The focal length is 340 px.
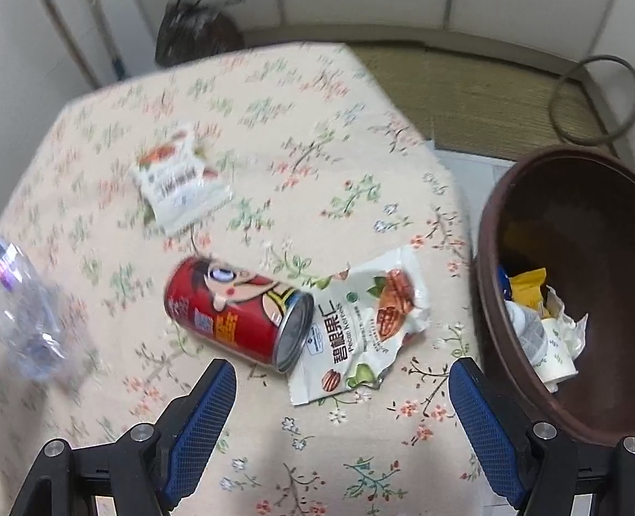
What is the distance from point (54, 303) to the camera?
0.838 ft

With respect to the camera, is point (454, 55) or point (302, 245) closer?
point (302, 245)

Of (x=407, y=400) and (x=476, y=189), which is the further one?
(x=476, y=189)

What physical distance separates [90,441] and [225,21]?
0.779 meters

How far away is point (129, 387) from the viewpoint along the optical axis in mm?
215

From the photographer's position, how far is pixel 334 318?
211 mm

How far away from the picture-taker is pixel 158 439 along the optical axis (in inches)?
2.73

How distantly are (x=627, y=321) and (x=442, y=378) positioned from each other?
276mm

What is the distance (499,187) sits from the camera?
0.701 feet

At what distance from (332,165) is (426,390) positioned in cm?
18.7

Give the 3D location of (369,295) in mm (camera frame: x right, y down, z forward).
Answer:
(31, 22, 203)

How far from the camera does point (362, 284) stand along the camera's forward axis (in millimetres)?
202

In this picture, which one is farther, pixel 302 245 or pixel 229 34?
pixel 229 34

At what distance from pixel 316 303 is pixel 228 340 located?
0.201ft

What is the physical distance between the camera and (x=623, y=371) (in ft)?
0.774

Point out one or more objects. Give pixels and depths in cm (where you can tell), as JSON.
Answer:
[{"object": "white nut wrapper", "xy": [369, 321], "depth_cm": 20.3}, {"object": "dark ring", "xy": [597, 99]}, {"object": "red can", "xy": [236, 311], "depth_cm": 17.6}]

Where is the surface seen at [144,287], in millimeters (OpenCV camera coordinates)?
(-139, 23, 247)

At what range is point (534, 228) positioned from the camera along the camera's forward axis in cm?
30.8
